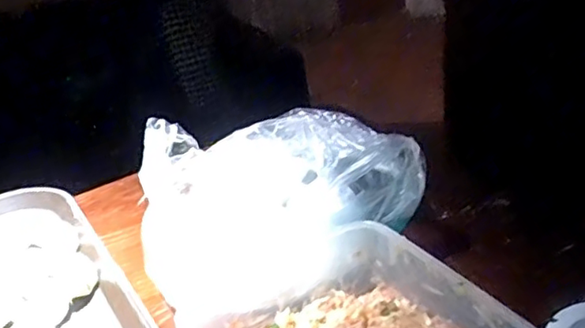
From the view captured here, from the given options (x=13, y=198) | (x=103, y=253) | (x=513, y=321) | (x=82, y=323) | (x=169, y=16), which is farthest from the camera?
(x=169, y=16)

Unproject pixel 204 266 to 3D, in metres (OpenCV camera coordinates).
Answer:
(-0.079, 0.092, 0.526)

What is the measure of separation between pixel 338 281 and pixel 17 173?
0.493 meters

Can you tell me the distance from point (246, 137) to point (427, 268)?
243 millimetres

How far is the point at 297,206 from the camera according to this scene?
1.786ft

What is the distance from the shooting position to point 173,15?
72.5 cm

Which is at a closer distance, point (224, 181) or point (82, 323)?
point (82, 323)

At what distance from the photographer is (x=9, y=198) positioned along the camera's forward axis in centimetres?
64.8

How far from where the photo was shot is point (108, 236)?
623 mm

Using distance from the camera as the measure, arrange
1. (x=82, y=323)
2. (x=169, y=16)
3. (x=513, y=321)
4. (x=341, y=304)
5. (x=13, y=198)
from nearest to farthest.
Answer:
(x=513, y=321) < (x=341, y=304) < (x=82, y=323) < (x=13, y=198) < (x=169, y=16)

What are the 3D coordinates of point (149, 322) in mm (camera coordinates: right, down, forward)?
(-111, 123, 458)

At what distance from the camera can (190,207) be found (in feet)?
1.837

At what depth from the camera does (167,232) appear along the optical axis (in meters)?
0.538

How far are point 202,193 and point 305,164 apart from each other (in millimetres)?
103

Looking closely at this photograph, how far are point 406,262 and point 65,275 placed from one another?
0.310m

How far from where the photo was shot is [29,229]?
2.005 ft

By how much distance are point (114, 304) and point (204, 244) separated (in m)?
0.093

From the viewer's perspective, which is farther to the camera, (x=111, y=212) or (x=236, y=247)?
(x=111, y=212)

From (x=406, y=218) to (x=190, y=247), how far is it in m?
0.194

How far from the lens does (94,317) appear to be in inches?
19.36

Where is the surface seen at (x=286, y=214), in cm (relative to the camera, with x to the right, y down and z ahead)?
(-0.5, 4.7, 54.4)

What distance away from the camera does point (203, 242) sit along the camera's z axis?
0.539 metres
